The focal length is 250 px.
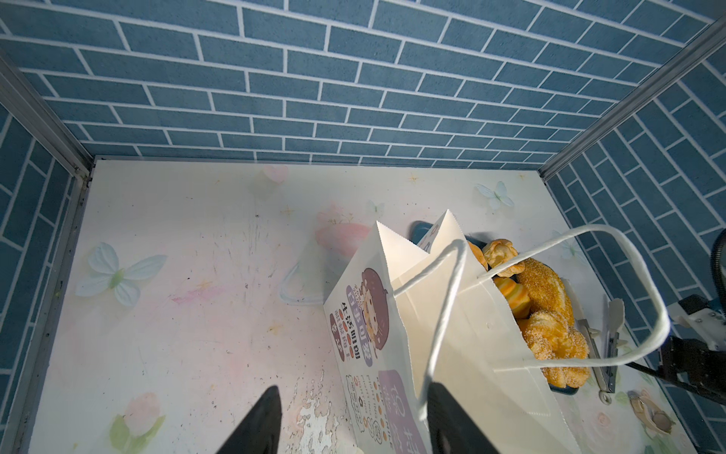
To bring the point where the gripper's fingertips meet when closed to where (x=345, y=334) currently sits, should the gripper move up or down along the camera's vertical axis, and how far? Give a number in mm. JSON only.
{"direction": "down", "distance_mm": 59}

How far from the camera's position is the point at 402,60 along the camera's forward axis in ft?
1.464

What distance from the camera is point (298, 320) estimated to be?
0.433 metres

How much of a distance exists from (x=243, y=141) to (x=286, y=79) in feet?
0.512

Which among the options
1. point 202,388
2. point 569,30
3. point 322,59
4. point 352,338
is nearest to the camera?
point 352,338

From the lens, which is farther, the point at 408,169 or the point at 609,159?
the point at 609,159

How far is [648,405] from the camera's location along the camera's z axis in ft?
1.798

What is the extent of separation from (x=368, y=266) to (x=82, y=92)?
1.671 feet

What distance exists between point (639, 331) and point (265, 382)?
2.981ft

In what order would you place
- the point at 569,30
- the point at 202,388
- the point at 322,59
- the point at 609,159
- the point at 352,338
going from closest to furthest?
the point at 352,338 → the point at 202,388 → the point at 322,59 → the point at 569,30 → the point at 609,159

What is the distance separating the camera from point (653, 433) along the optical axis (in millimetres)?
526

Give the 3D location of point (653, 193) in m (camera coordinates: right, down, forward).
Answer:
(0.740, -0.129, 0.628)

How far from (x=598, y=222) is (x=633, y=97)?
0.300m

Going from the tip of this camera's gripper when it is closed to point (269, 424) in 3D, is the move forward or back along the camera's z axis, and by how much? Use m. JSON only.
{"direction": "back", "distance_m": 0.017}

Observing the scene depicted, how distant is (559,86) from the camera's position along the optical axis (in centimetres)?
57.0

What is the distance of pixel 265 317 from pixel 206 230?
0.605 ft

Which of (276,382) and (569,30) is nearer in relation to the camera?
(276,382)

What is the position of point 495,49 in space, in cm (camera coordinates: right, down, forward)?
(26.1, -33.9, 46.7)

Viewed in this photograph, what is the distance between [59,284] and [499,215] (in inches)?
35.32

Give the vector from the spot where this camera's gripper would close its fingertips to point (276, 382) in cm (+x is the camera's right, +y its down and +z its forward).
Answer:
(-11.5, 13.8, 29.2)

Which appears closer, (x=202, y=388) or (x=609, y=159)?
(x=202, y=388)

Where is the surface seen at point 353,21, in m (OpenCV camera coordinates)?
(0.000, -0.317, 0.382)

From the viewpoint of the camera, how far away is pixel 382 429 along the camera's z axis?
25.5 cm

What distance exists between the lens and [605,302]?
0.652 metres

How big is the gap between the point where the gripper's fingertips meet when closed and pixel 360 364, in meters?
0.218

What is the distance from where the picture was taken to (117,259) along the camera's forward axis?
0.404 metres

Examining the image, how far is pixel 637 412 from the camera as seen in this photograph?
1.749ft
